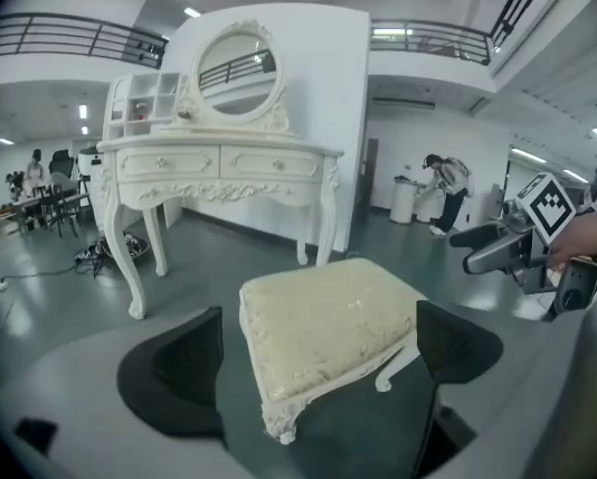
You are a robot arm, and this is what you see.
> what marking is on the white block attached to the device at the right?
it has a black and white square marker that looks like a fiducial tag.
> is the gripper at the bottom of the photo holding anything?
no, its black jaws are open and don't seem to be gripping anything.
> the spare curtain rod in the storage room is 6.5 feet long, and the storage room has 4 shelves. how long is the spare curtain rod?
the spare curtain rod is 6.5 feet long.
> Distance of the spot at (x=416, y=119) from the lens? [centimeters] Tell me briefly.
252 centimetres from the camera.
> Tell me how far it is between the dressing table near (x=224, y=162) and the spot at (x=379, y=168). [centimeters] Tell me briefly.
About 365 centimetres apart.
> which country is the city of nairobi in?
nairobi is in kenya.
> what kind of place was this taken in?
it's a large indoor space with a dark greenish floor, white walls and a railed upper level.
> whats closer to the camera the spot at (x=316, y=76) or the dressing table near (x=224, y=162)
Tell me briefly.
Going with the dressing table near (x=224, y=162).
